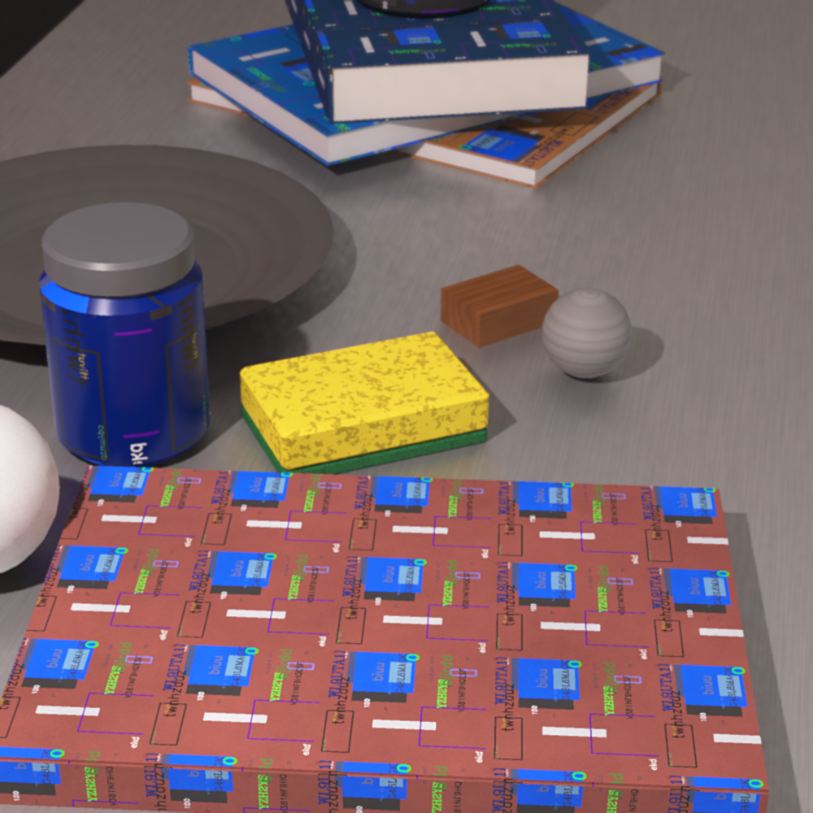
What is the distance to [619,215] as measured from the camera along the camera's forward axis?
0.97 meters

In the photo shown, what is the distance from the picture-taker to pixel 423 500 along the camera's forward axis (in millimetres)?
703

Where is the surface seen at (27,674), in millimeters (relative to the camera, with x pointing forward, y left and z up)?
(613, 126, -89)

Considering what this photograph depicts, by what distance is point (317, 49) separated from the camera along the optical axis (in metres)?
1.02

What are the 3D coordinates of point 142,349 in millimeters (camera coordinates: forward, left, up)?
(722, 104, 22)

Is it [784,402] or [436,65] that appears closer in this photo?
[784,402]

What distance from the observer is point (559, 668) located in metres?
0.62

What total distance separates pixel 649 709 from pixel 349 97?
19.01 inches

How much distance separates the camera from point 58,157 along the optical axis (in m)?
0.97

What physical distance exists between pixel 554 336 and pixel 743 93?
1.237 feet

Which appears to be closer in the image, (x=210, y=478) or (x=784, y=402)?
(x=210, y=478)

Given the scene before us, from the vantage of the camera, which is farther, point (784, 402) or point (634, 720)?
point (784, 402)

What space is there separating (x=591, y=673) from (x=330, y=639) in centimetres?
9.0

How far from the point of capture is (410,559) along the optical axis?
0.67m

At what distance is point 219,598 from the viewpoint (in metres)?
0.65

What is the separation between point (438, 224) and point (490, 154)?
2.84 inches

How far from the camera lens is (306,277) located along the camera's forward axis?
85.5 cm
